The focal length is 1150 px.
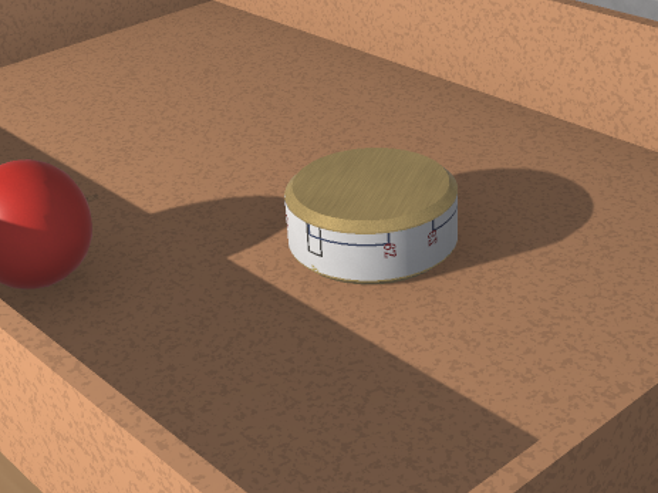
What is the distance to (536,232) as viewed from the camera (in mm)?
580

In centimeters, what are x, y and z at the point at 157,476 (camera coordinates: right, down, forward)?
(-5.1, 6.9, 34.5)

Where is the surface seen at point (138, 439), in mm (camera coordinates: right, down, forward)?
(-57, 58, 346)

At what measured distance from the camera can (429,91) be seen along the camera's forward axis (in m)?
0.74

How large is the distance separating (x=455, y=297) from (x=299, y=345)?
0.08 meters

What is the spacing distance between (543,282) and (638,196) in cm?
10.1

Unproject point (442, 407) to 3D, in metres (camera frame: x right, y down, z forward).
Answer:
(0.046, 0.065, 0.464)

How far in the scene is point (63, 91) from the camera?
77.6cm

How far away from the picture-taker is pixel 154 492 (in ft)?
1.15

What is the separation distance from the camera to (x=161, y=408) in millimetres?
474

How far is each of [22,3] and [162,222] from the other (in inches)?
11.40

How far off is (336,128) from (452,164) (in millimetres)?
86

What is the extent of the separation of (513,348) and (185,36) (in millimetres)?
454

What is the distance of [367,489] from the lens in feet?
1.40

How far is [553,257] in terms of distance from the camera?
558mm

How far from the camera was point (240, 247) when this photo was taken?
22.95 inches

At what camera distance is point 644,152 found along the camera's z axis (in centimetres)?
64.9
